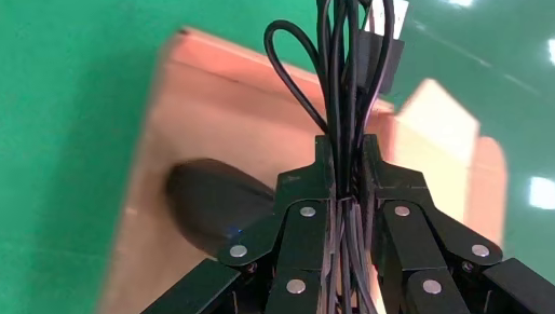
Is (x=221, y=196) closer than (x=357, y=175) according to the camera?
No

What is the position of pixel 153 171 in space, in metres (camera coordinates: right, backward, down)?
(-0.082, -0.323, 0.009)

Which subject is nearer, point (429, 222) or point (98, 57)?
point (429, 222)

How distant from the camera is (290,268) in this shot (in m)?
0.094

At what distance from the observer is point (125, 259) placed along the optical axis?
0.311 meters

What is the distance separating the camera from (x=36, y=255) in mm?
288

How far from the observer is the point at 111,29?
1.045 ft

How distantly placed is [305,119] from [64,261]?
0.196m

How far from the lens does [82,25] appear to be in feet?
1.015

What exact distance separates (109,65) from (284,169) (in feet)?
0.478

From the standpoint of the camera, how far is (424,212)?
0.363 feet

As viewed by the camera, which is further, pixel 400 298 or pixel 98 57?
pixel 98 57

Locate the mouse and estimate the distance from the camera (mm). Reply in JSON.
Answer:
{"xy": [208, 202], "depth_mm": 306}

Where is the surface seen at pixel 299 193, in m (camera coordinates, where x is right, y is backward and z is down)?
(0.006, -0.122, 0.009)

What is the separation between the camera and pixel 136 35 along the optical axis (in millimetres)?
326

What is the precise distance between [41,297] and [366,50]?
24.8 cm

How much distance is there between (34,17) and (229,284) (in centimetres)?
26.7

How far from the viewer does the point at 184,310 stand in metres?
0.087
